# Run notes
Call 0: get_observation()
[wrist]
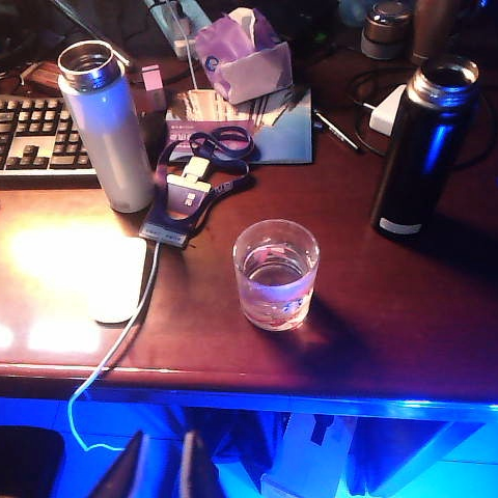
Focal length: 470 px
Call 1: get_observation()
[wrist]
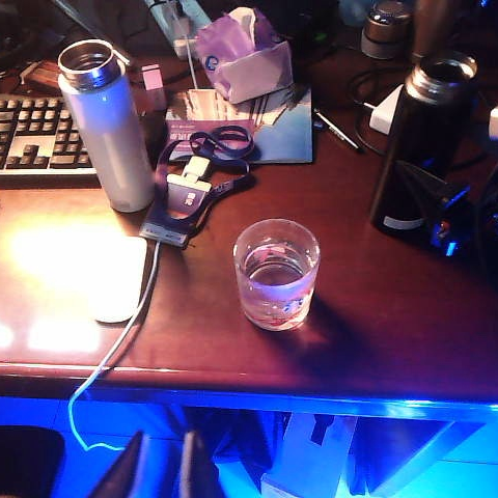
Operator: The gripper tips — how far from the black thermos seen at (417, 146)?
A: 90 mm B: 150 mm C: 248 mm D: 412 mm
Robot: D
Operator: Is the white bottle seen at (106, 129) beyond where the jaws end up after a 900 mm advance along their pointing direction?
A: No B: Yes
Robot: A
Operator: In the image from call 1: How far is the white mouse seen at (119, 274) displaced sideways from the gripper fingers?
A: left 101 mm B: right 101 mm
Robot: A
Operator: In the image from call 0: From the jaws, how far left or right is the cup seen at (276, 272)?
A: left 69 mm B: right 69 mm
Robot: B
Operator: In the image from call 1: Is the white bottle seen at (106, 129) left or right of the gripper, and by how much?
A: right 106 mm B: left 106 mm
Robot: B
